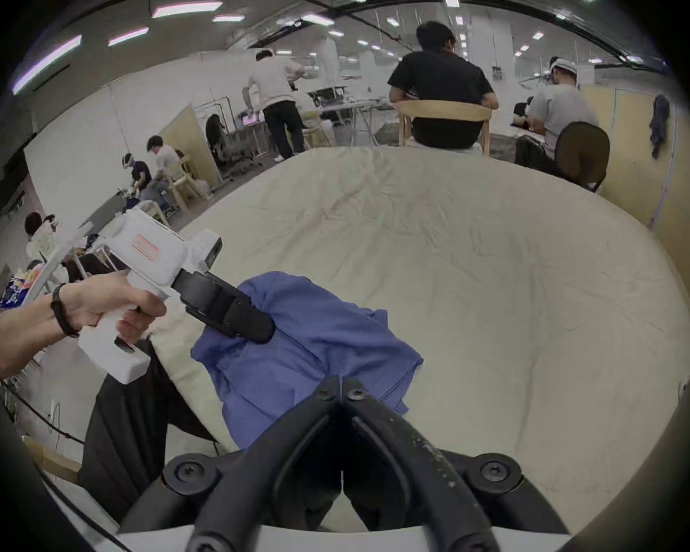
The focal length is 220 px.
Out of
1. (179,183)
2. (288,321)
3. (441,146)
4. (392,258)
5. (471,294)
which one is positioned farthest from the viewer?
(179,183)

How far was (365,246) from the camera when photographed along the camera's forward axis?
0.40 m

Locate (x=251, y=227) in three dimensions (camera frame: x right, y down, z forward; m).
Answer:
(-0.245, -0.128, 0.537)

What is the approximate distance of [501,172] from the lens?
610 mm

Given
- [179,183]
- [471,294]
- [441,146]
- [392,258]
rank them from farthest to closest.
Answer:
[179,183] > [441,146] > [392,258] > [471,294]

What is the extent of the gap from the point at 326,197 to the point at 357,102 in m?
1.30

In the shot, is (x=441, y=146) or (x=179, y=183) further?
(x=179, y=183)

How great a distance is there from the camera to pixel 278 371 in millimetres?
220

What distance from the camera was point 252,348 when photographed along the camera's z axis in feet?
0.77

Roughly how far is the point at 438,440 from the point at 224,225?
69.6 centimetres

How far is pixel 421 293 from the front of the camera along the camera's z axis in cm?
30.6

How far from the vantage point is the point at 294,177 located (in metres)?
0.76

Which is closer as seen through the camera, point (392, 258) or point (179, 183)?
point (392, 258)

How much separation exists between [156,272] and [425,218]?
0.47 m

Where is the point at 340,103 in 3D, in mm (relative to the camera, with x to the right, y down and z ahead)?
(-31, -1294, 1336)

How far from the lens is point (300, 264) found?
397 mm

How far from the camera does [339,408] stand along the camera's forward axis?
78 millimetres

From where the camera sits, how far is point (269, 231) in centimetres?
50.1

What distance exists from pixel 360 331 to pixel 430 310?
0.11 m

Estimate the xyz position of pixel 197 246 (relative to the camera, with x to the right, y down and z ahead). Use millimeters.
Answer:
(-172, -36, 219)

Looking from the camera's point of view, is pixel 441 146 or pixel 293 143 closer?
pixel 441 146

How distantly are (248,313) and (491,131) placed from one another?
2.05 meters

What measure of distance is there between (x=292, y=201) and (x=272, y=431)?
24.33 inches
